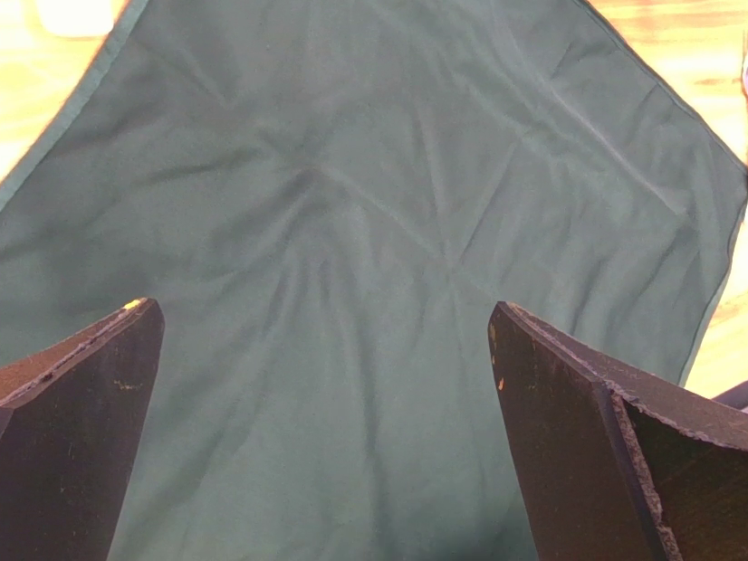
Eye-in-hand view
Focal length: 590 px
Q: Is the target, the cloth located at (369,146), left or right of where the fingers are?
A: Right for the cloth located at (369,146).
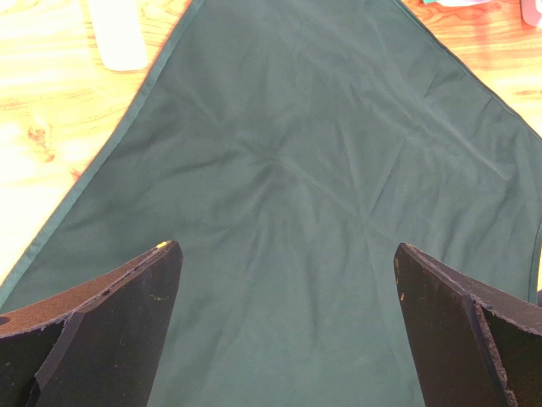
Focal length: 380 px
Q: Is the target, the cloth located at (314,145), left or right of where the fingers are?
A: Right for the cloth located at (314,145).
